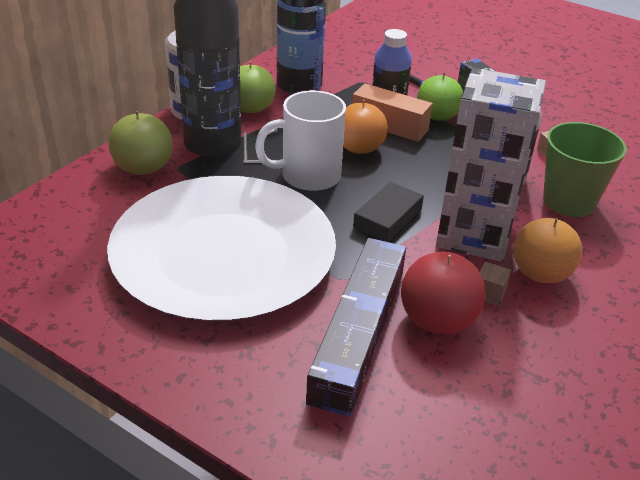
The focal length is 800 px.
range the block located at (398,111) to the spot at (234,476):
0.571 m
d_depth(the block located at (398,111), the cup located at (578,177)):
0.151 m
camera range to the mug located at (309,140):
0.939 m
depth at the cube located at (494,282):
0.823 m
